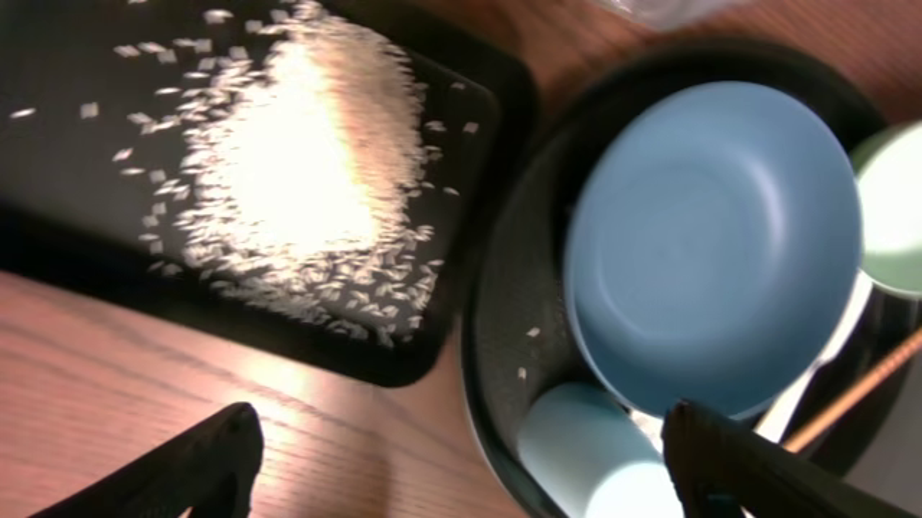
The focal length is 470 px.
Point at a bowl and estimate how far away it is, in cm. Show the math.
Pixel: (888, 156)
Opposite edges: (887, 130), (887, 291)
Apparent size = 291 - 130 = 161 px
Real size ~ 10.6 cm
Depth = focal length * real size / apparent size = 470 * 10.6 / 161 = 30.9 cm
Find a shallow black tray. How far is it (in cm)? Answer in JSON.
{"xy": [75, 207], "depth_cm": 23.7}
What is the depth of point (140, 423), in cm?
26.2
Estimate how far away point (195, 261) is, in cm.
25.3
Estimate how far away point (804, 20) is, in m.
0.319
